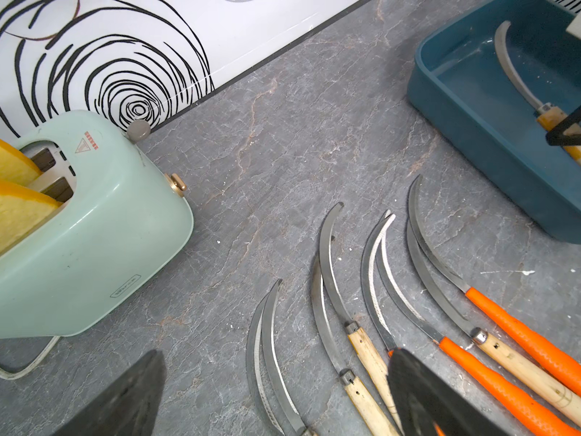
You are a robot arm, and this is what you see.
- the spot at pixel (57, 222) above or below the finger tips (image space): Above
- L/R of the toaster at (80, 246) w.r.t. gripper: Left
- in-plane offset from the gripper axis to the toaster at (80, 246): 17.6 centimeters to the left, 3.1 centimeters down
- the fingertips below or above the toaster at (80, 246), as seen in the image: Below
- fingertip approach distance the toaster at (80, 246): 12.4 centimeters
